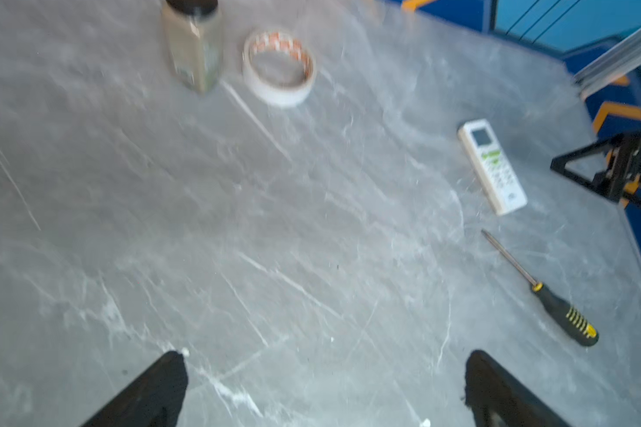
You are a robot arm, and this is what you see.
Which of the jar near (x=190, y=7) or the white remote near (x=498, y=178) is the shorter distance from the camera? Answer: The jar.
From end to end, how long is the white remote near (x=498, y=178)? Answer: 143 mm.
